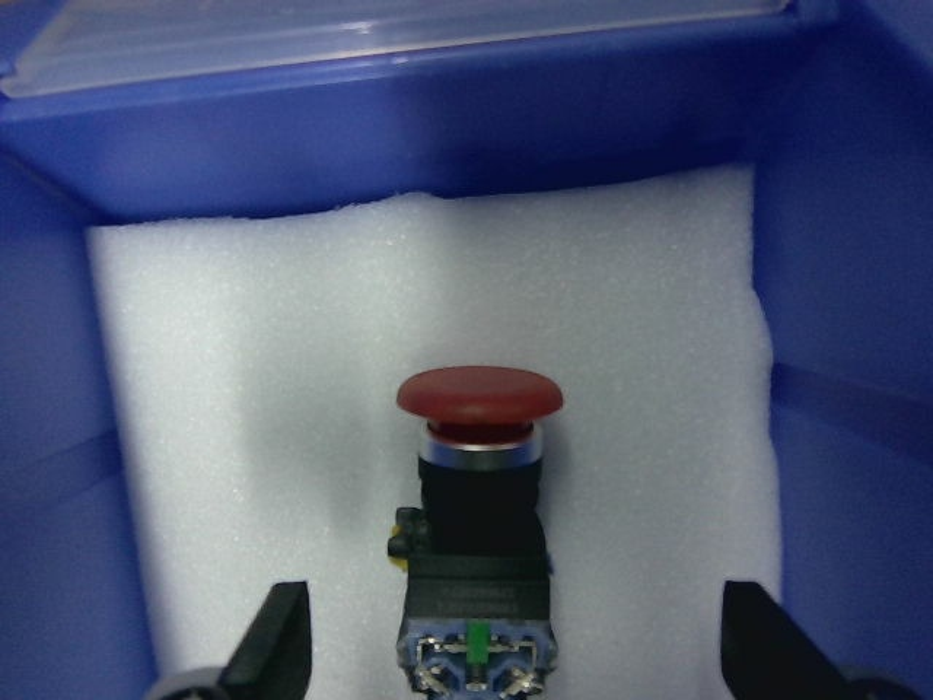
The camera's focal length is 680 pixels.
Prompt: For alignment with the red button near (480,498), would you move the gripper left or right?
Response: Left for the red button near (480,498).

